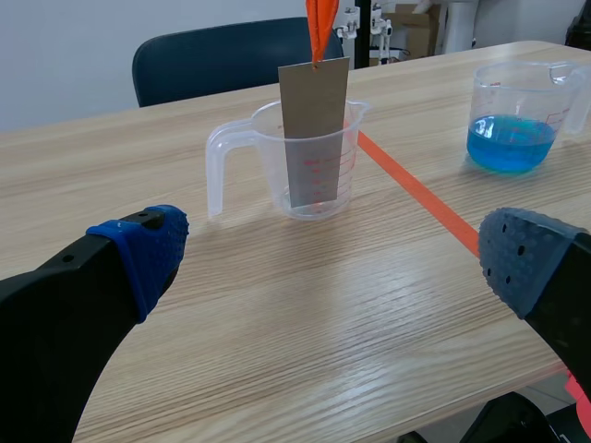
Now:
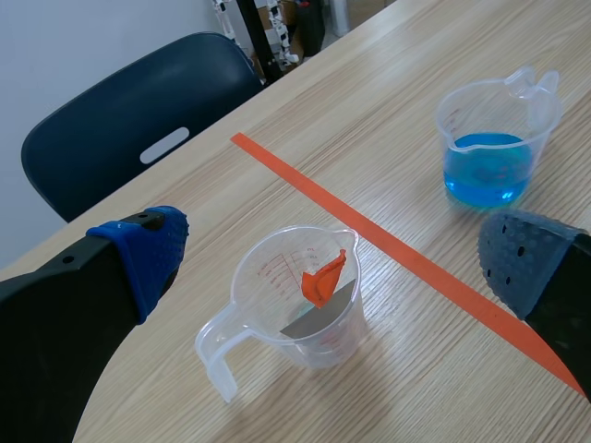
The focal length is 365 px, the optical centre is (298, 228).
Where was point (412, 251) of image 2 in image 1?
[414, 180]
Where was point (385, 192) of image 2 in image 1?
[412, 144]
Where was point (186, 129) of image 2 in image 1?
hidden
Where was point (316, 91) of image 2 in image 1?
[388, 80]
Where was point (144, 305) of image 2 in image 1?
on the gripper
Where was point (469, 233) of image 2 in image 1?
[472, 182]
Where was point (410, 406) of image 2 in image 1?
[358, 263]
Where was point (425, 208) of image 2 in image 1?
[441, 160]
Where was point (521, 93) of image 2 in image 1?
[558, 78]
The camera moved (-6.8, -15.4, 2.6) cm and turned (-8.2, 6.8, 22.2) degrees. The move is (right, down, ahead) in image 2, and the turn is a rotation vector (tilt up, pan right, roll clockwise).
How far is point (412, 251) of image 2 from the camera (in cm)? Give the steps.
Same point in image 1: (414, 180)
Lens distortion: small
Without the rotation = (414, 180) rotated by (8.2, -6.8, -22.2) degrees = (335, 96)
Disparity in y = 96 − 251 = -155 px
Pixels from centre = 96 − 228 = -132 px
Depth = (focal length × move down − pixels from centre × move ahead) / disparity = (365 × (-15.4) − (-132) × 2.6) / (-155) = (-5621 − (-343.2)) / (-155) = -5277.8 / (-155) = 34.1 cm
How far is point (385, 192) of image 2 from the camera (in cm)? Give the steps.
Same point in image 1: (412, 144)
Lens distortion: small
Without the rotation = (412, 144) rotated by (8.2, -6.8, -22.2) degrees = (321, 60)
Disparity in y = 60 − 192 = -132 px
Pixels from centre = 60 − 228 = -168 px
Depth = (focal length × move down − pixels from centre × move ahead) / disparity = (365 × (-15.4) − (-168) × 2.6) / (-132) = (-5621 − (-436.8)) / (-132) = -5184.2 / (-132) = 39.3 cm
